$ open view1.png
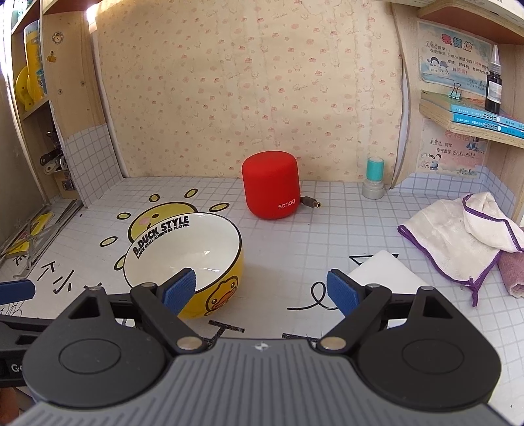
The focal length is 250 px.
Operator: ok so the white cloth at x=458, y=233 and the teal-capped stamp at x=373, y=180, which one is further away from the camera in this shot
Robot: teal-capped stamp
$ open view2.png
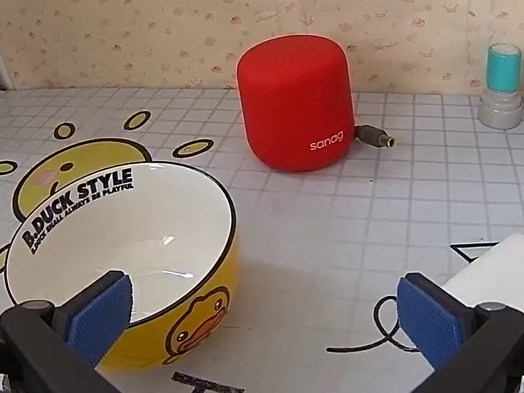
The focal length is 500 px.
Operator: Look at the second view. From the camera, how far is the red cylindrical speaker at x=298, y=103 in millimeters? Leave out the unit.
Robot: 324
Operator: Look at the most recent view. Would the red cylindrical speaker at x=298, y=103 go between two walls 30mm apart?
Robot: No
